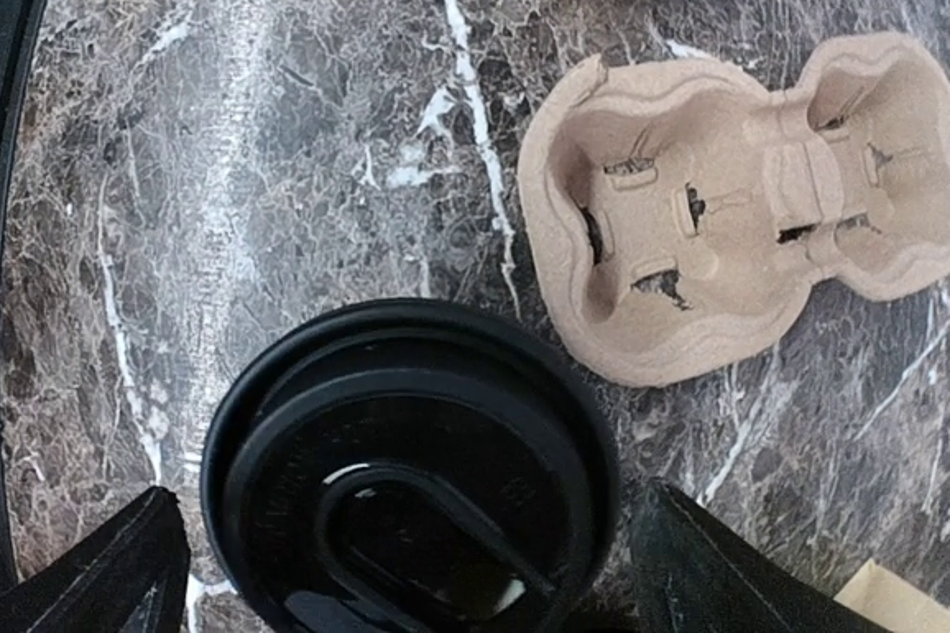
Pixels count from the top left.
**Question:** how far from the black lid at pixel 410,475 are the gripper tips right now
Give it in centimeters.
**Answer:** 1.2 cm

